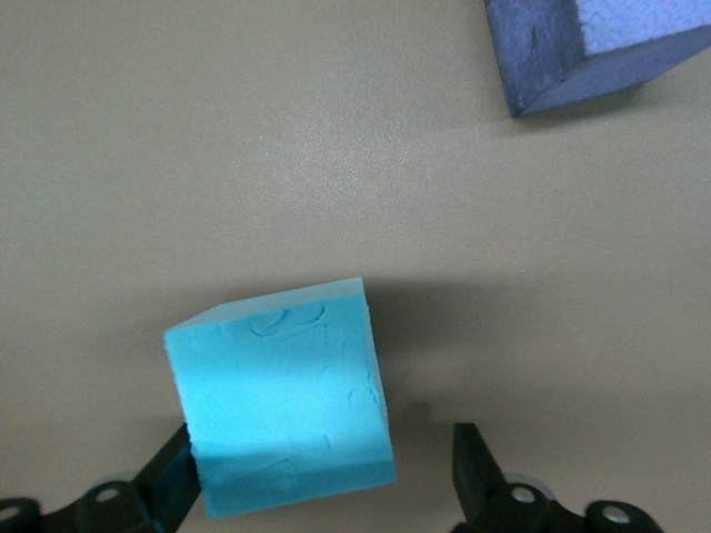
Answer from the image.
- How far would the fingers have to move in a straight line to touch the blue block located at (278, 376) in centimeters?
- 5.2 cm
